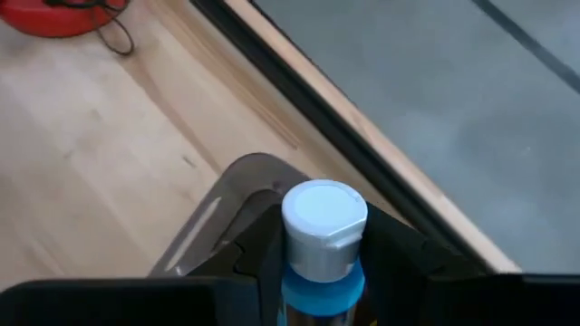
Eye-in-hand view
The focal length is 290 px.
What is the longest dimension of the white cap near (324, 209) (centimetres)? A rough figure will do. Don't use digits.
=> three centimetres
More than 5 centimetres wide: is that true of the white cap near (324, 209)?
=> no
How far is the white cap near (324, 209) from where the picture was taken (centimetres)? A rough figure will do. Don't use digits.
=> nine centimetres
